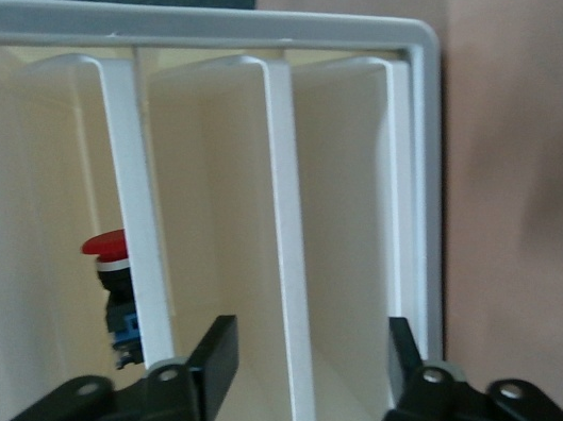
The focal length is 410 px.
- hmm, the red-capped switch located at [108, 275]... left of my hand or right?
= left
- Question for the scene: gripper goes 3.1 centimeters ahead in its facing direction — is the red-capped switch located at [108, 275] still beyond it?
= Yes.
